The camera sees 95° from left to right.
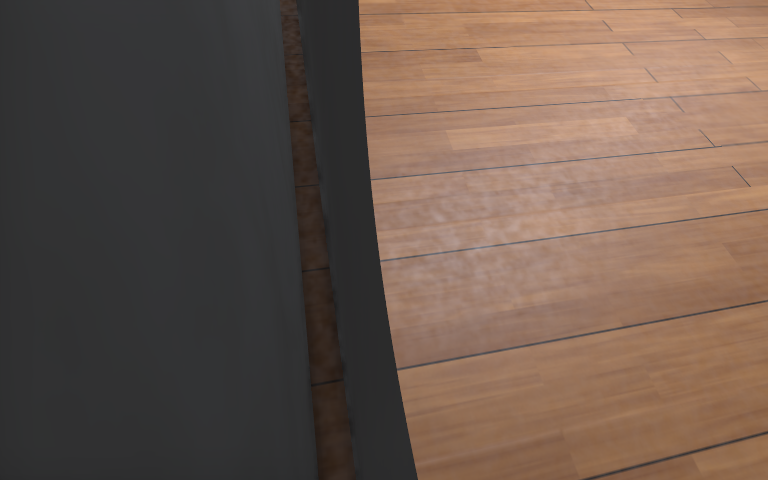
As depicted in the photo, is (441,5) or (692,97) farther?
(441,5)

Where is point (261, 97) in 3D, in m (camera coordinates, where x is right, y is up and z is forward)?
(-0.263, 0.306, 0.760)

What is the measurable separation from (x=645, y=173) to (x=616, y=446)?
1232 millimetres

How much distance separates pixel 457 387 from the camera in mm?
1117

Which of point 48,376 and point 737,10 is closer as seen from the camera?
point 48,376

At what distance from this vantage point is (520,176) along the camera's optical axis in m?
1.596

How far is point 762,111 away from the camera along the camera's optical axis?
78.50 inches

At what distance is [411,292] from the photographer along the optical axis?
1.269m

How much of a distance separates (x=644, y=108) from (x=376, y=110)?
146.2 centimetres

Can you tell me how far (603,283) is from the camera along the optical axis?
1350mm

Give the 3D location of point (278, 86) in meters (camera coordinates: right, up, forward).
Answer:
(-0.375, 0.546, 1.261)

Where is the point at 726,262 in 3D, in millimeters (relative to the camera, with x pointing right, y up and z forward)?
(1396, -92, 1445)

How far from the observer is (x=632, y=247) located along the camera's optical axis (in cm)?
144.6

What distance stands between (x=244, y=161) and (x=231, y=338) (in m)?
0.264

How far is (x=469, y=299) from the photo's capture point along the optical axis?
4.175ft

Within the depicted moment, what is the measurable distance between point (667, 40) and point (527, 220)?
1.935 m

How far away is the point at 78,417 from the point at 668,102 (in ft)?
8.630

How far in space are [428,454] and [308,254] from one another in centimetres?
75.4

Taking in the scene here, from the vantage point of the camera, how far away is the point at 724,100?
6.624ft

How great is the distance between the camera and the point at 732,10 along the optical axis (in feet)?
8.539

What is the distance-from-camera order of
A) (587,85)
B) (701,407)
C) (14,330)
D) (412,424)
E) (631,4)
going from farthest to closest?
(631,4), (587,85), (701,407), (412,424), (14,330)

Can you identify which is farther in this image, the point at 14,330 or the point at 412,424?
the point at 412,424

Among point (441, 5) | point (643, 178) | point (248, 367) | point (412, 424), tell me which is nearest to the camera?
point (248, 367)
